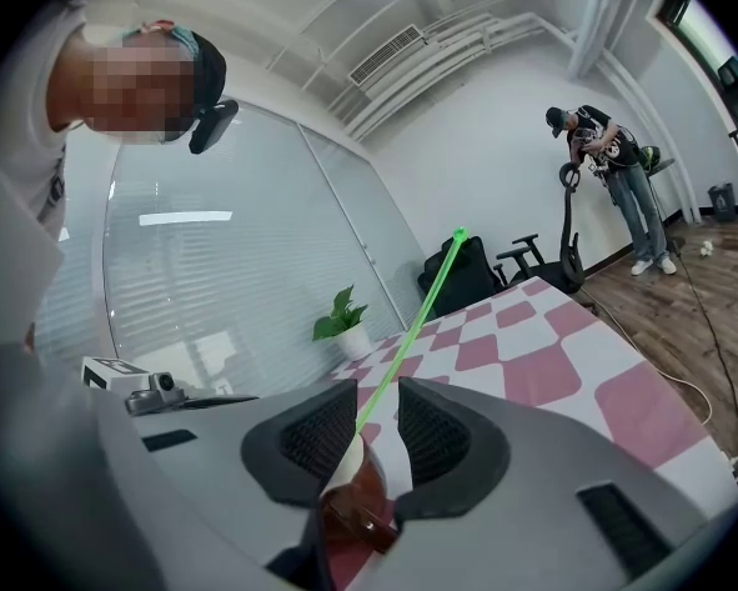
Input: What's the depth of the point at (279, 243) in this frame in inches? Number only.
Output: 25.3
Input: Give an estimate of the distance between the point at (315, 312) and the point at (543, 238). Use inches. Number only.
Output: 83.7
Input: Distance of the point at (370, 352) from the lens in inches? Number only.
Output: 20.6
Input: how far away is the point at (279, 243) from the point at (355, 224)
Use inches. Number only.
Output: 22.0
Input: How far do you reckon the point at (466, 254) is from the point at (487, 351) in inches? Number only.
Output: 42.1
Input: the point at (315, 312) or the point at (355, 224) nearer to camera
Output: point at (315, 312)
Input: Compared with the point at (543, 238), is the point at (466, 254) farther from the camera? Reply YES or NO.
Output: NO
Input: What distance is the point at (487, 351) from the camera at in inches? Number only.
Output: 8.8
